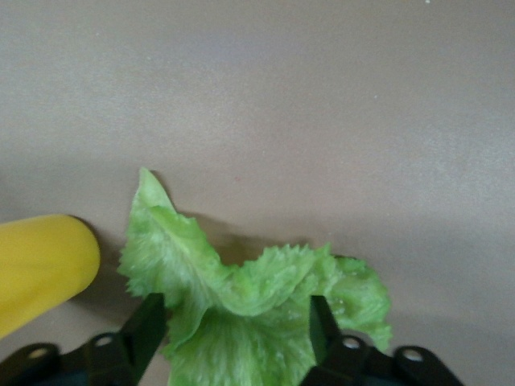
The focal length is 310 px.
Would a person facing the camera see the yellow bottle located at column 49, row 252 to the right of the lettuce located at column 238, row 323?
Yes.

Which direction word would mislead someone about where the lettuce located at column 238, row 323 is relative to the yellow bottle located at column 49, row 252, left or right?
Left.

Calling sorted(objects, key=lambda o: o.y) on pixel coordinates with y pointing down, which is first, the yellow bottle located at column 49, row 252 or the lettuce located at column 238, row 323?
The yellow bottle.

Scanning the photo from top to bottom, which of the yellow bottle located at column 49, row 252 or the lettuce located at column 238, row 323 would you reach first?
The yellow bottle.

